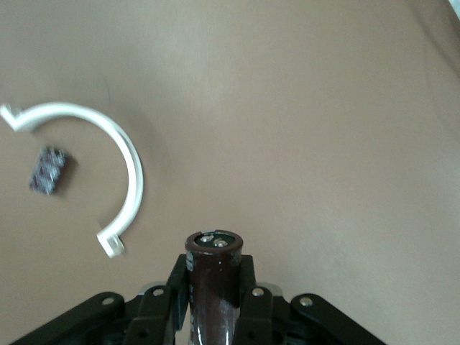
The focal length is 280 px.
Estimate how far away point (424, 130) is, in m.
0.312
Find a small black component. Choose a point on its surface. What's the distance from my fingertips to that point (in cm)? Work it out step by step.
Where the fingertips would meet: pixel (214, 280), depth ≈ 16.4 cm
Small black component: pixel (48, 169), depth ≈ 30.4 cm
Forward = object depth - fingertip depth = 30.4 - 16.4 = 14.0 cm
Right of the fingertips ≈ -19.2 cm
Down from the fingertips ≈ -6.8 cm
Straight-line distance = sqrt(forward^2 + right^2 + down^2) = sqrt(14.0^2 + (-19.2)^2 + (-6.8)^2) = 24.7 cm
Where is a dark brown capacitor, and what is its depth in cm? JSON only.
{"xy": [213, 284], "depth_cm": 13.5}
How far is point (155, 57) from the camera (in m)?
0.308
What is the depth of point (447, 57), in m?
0.302
